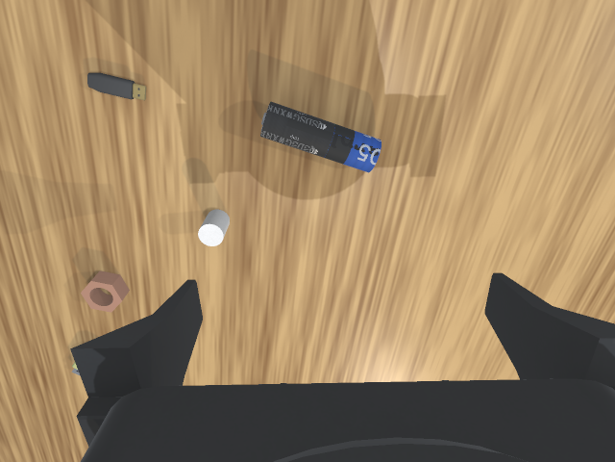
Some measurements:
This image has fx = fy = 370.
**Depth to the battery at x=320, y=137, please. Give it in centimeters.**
21.5 cm

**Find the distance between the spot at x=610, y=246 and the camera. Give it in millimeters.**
273 mm

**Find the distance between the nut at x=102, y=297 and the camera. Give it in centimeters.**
28.5 cm

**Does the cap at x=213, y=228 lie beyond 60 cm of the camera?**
no

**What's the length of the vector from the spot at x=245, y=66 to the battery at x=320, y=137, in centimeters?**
6.0 cm

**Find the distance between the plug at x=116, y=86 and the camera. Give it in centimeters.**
21.6 cm

